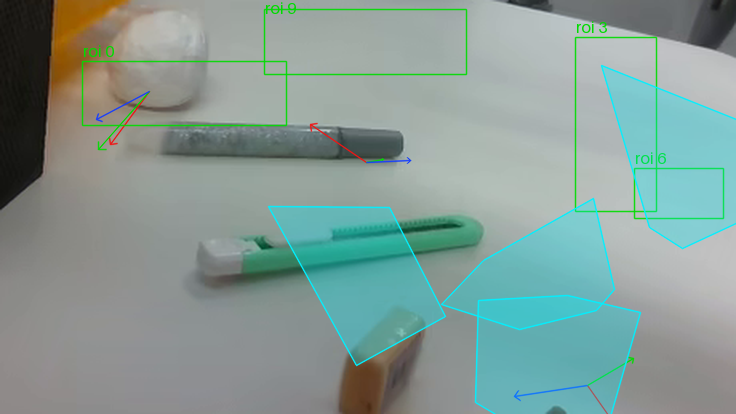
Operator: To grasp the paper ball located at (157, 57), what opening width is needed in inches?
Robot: 2 inches.
